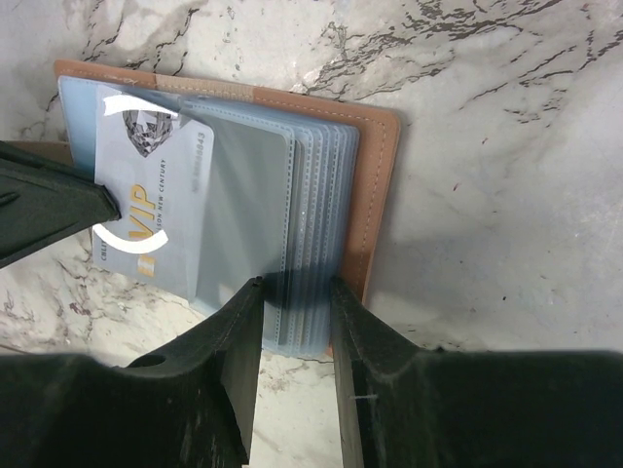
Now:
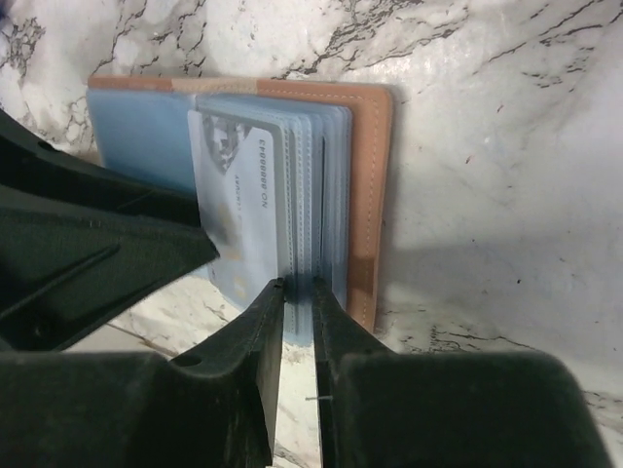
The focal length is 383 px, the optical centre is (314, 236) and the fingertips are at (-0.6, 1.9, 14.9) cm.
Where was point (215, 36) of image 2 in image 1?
[197, 65]
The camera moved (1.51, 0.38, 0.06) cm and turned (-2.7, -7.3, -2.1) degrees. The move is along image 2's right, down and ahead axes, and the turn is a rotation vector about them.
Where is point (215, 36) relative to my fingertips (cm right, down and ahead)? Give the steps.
In image 1: (197, 65)
Lens distortion: small
With the camera's turn undone = (197, 65) rotated by (2.7, 7.3, 2.1) degrees = (253, 45)
Disparity in x = 253 − 215 = 38 px
Pixels from centre = 253 − 314 = -61 px
Depth = (focal length × move right − pixels from centre × move ahead) ÷ disparity = (383 × 1.51 − (-61) × 0.06) ÷ 38 = (578.33 − (-3.66)) ÷ 38 = 581.99 ÷ 38 = 15.3 cm
Right of the camera = (x − centre x) × depth ÷ focal length = (215 − 314) × 15.3 ÷ 383 = -4.0 cm
Down from the camera = (y − centre y) × depth ÷ focal length = (36 − 236) × 15.3 ÷ 383 = -8.0 cm
From the fingertips = (right, down, depth) − fingertips = (-4.0, -8.0, 15.3) − (-0.6, 1.9, 14.9) = (-3.4, -9.9, 0.4) cm
Between the fingers? no
